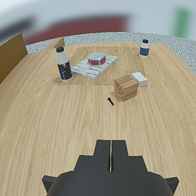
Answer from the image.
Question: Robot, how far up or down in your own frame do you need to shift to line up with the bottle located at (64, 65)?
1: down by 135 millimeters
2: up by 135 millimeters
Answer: 2

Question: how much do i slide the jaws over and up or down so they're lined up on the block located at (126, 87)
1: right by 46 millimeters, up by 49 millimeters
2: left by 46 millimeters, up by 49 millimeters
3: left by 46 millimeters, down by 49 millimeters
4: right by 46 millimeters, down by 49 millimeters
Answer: 1

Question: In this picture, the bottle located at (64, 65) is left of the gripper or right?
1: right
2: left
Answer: 2

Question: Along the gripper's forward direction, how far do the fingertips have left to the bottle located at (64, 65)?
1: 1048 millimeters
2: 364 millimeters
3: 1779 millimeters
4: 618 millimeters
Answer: 2

